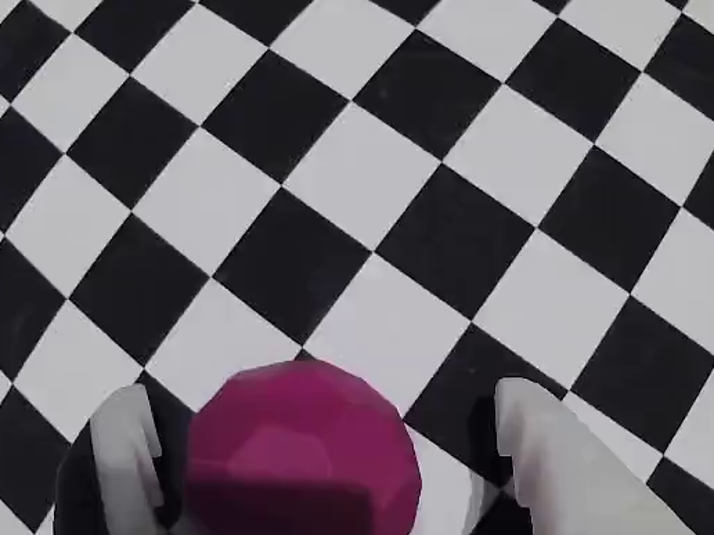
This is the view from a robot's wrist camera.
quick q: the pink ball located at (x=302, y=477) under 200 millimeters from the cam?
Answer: yes
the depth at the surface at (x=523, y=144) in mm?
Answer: approx. 132 millimeters
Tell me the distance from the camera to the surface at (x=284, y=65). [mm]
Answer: approx. 137 millimeters
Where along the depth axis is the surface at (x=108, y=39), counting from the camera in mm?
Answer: approx. 140 millimeters
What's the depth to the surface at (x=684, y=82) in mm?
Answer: approx. 134 millimeters
